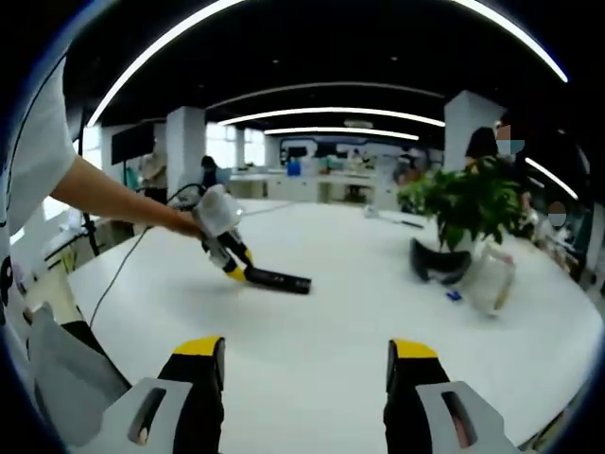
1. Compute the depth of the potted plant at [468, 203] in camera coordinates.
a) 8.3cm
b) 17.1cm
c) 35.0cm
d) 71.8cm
c
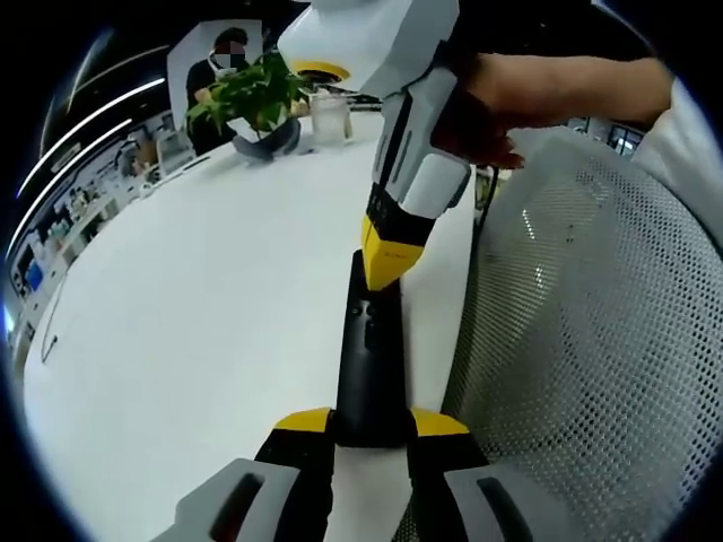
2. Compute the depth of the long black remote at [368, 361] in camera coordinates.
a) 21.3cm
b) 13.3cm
b
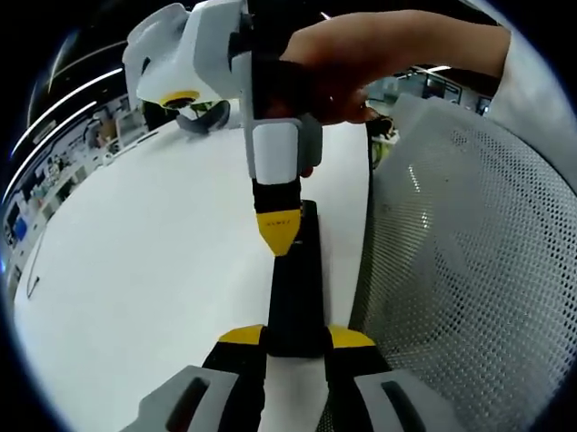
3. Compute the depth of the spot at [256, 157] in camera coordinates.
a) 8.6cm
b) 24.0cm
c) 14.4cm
a
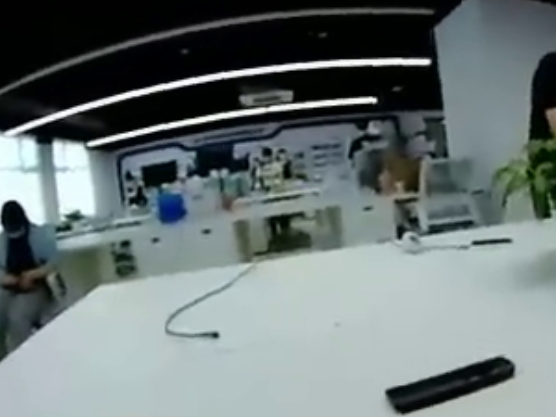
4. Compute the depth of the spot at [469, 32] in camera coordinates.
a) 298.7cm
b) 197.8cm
a
